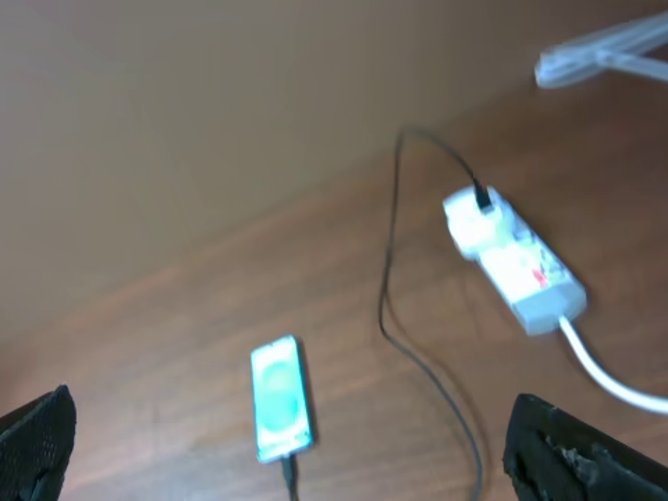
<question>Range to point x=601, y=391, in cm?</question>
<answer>Estimated at 41.8 centimetres.</answer>
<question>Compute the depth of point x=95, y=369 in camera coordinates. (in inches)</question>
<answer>Maybe 28.6 inches.</answer>
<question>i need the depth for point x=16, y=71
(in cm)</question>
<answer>It's roughly 56.5 centimetres from the lens.</answer>
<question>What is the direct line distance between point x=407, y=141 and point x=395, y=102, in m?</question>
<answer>Estimated: 0.074 metres.</answer>
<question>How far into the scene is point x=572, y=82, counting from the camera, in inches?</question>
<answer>I'd say 27.4 inches.</answer>
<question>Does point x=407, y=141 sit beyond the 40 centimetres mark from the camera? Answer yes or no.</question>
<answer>Yes</answer>
